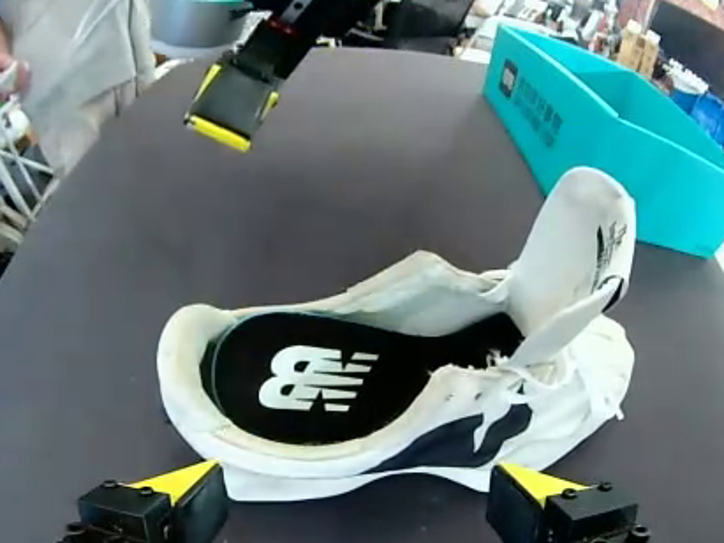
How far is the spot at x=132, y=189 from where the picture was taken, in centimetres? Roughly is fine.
37

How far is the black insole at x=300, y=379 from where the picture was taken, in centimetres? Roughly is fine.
16

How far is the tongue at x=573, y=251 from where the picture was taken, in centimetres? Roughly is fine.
13

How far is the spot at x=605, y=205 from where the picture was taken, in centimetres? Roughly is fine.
11

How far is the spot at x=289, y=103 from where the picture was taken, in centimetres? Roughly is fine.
51

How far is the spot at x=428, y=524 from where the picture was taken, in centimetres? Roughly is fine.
18

